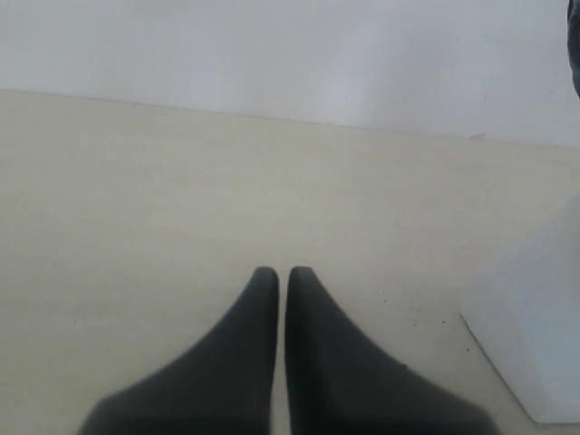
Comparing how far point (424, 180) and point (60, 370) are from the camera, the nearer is point (60, 370).
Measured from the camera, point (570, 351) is 28.6 centimetres away.
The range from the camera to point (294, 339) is 9.4 centimetres.
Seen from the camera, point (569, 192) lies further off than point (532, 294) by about 28.0 centimetres.
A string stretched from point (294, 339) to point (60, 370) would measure 27.7 centimetres.
